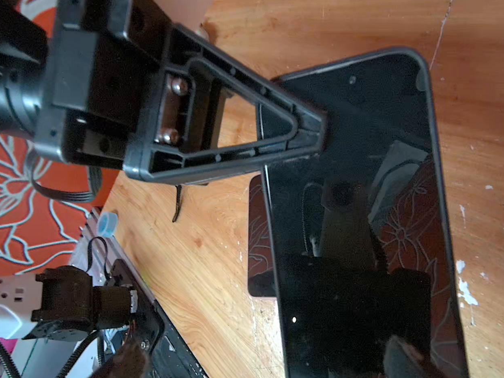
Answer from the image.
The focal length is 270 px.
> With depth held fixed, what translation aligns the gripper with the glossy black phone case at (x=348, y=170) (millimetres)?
right: 36 and up: 44
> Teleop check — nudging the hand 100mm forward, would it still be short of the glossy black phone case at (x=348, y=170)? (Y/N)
N
